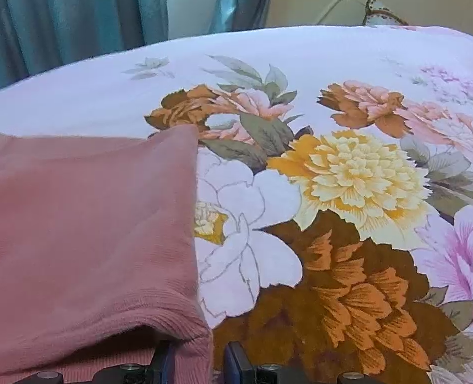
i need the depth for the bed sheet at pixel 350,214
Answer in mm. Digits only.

226

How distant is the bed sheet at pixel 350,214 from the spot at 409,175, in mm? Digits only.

70

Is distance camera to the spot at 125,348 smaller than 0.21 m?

Yep

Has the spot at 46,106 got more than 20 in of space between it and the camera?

Nope

